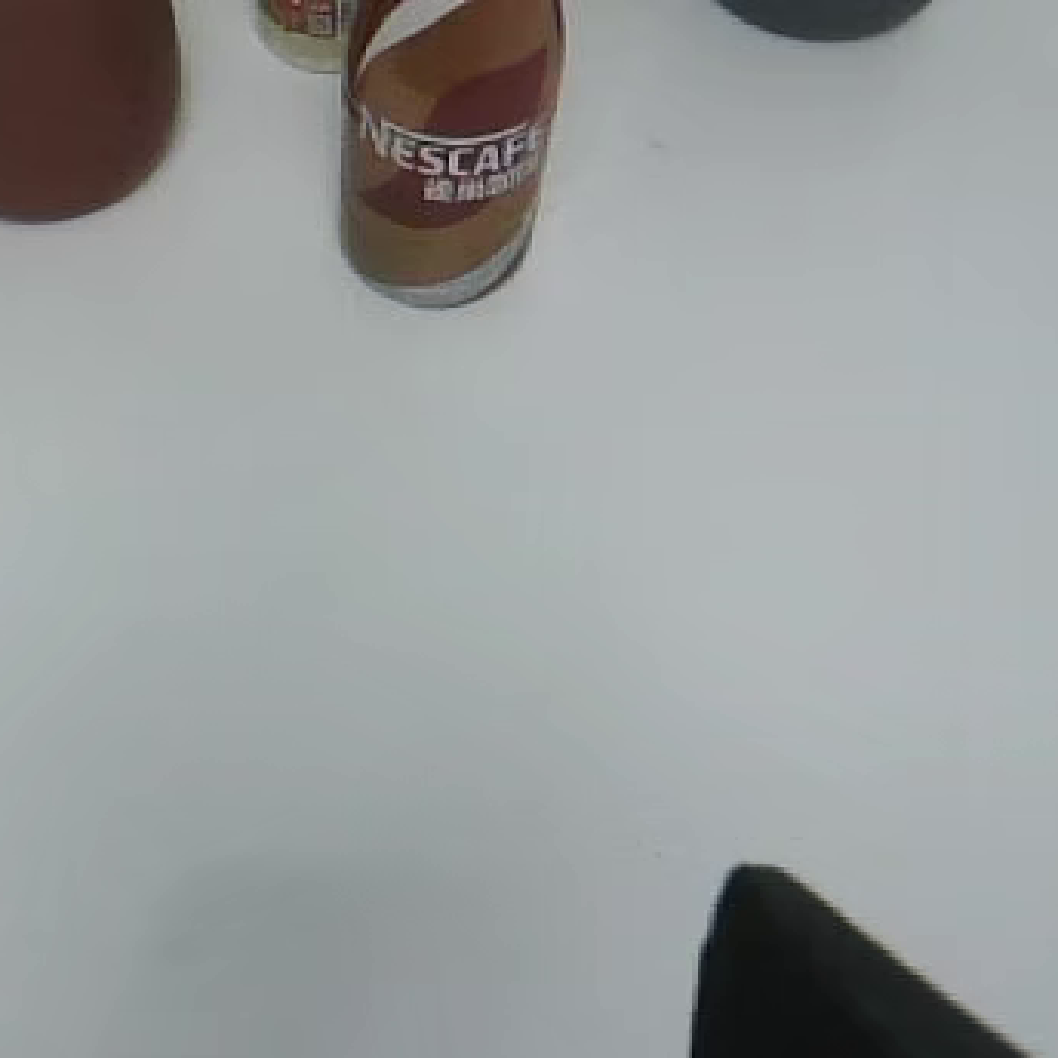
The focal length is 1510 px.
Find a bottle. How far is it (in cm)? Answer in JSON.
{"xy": [450, 78], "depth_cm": 36.2}
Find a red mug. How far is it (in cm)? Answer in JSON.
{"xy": [32, 109], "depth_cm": 40.4}
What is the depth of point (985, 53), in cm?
48.1
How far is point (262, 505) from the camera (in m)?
0.40
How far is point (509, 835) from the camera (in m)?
0.36
